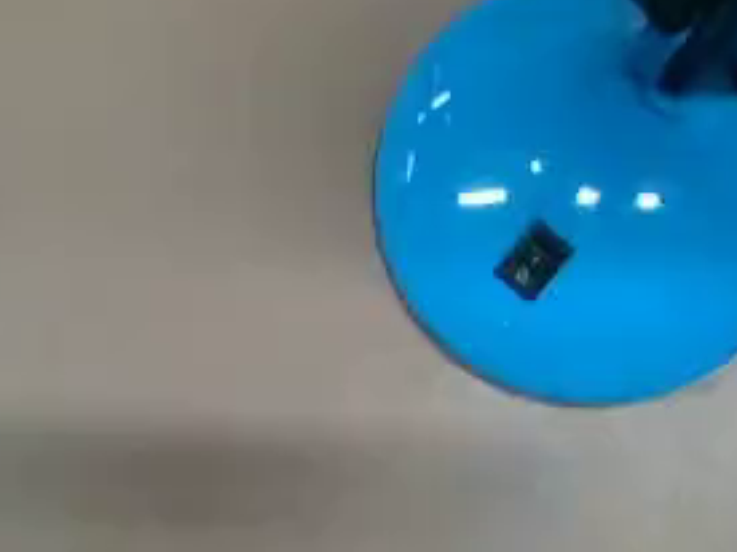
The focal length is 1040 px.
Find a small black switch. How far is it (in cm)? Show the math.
Pixel: (526, 263)
Opposite edges: (509, 288), (557, 234)
Size in pixels = √((557 − 509)² + (288 − 234)²) = 72 px
True size ≈ 2.1 cm
Depth = focal length × true size / size in pixels = 1040 × 2.1 / 72 = 30.3 cm
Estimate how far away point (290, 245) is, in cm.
34.1
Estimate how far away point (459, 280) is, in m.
0.33
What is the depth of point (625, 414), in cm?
33.5
